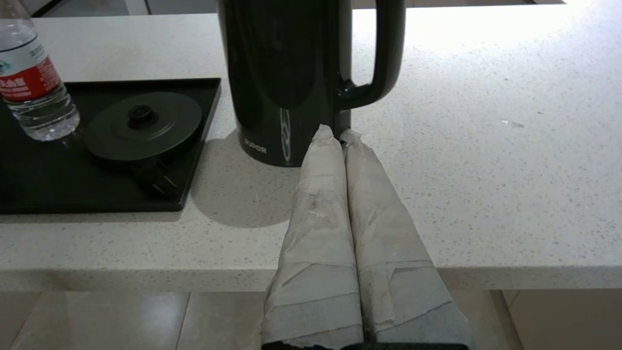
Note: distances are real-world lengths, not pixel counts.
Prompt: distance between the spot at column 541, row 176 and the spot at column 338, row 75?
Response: My estimate is 24.3 cm.

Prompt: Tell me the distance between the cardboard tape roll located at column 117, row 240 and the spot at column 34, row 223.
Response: I can't find the cardboard tape roll in this picture.

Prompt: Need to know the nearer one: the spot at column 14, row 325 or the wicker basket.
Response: I don't see a wicker basket.

